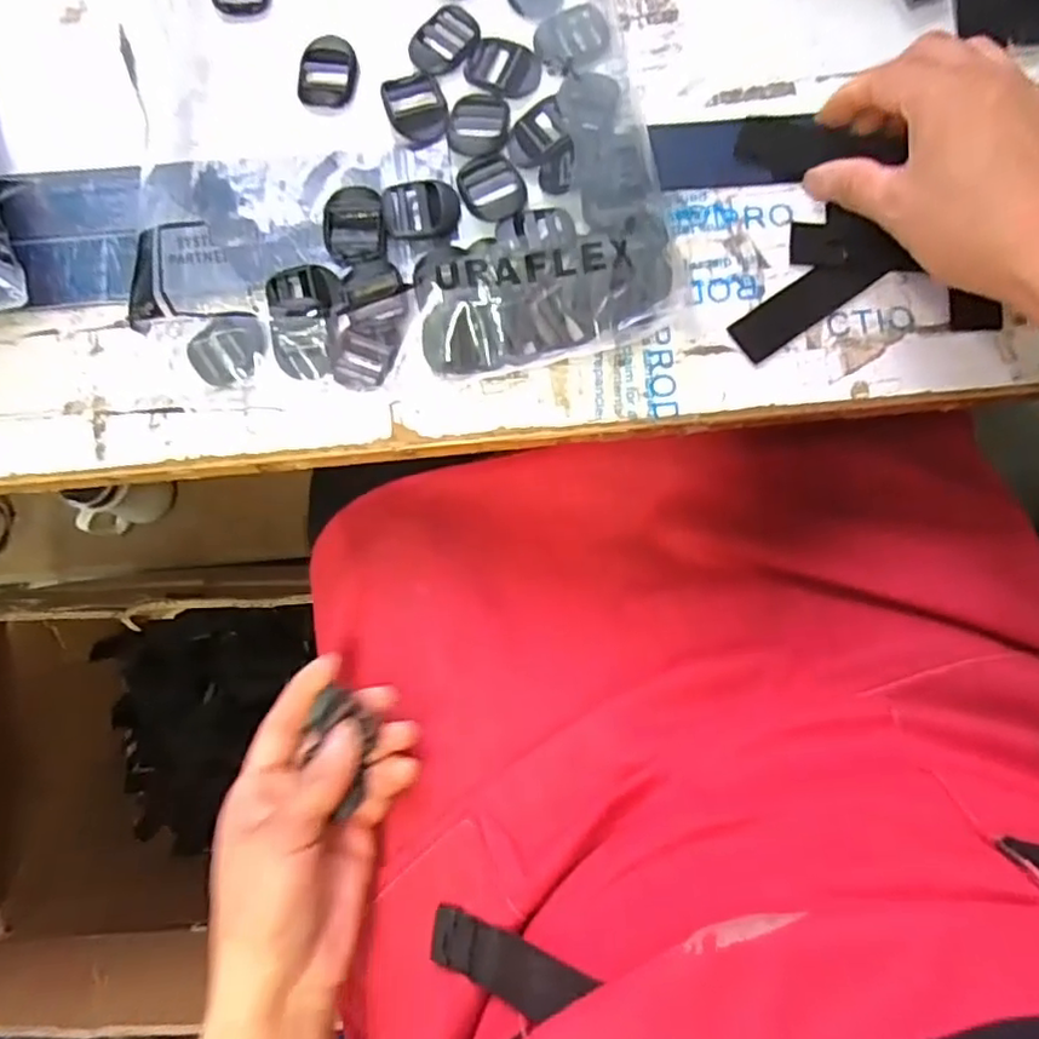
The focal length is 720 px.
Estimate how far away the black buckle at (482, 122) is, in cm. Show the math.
Edge pixels: (477, 93), (477, 157)
True size ≈ 3.4 cm
Apparent size = 157 − 93 = 64 px
Distance from the camera = focal length × true size ÷ apparent size = 720 × 3.4 ÷ 64 = 38.2 cm
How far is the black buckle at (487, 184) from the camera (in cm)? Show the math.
Edge pixels: (478, 158), (505, 219)
True size ≈ 3.5 cm
Apparent size = √((505 − 478)² + (219 − 158)²) = 67 px
Distance from the camera = focal length × true size ÷ apparent size = 720 × 3.5 ÷ 67 = 37.6 cm
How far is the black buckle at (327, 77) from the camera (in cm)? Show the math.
Edge pixels: (330, 35), (330, 109)
True size ≈ 4.1 cm
Apparent size = 109 − 35 = 74 px
Distance from the camera = focal length × true size ÷ apparent size = 720 × 4.1 ÷ 74 = 39.9 cm
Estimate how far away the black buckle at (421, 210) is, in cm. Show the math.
Edge pixels: (382, 210), (461, 210)
True size ≈ 4.1 cm
Apparent size = 461 − 382 = 79 px
Distance from the camera = focal length × true size ÷ apparent size = 720 × 4.1 ÷ 79 = 37.4 cm
